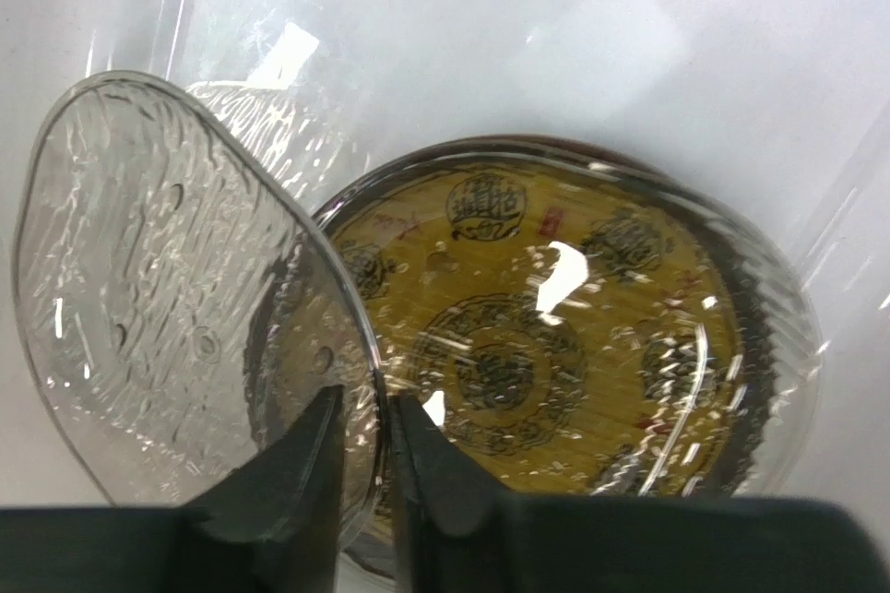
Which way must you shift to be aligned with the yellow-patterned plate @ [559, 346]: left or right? right
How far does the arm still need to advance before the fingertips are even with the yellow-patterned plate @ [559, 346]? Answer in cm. 2.0 cm
